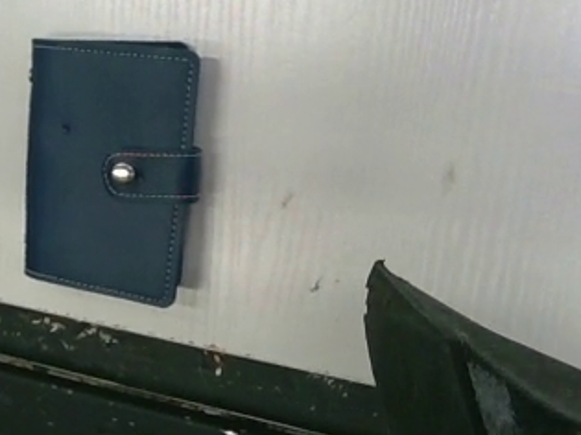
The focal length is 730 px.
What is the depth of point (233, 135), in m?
0.294
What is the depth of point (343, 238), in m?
0.283
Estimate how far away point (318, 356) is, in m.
0.293
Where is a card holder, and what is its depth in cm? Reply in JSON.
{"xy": [113, 168], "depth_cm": 29.6}
